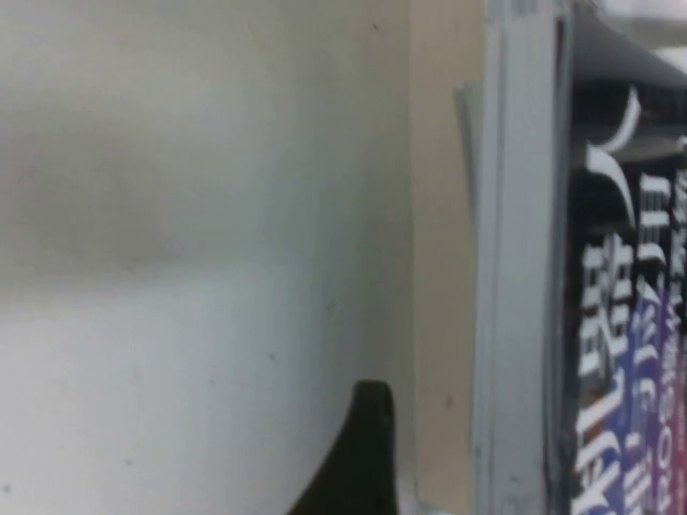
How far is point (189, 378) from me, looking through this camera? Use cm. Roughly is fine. 16cm
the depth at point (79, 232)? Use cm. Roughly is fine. 14cm
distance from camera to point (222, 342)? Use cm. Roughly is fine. 17cm
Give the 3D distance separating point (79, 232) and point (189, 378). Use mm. 46mm
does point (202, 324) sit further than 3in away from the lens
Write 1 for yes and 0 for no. 1
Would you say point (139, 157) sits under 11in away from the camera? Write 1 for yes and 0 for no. 1
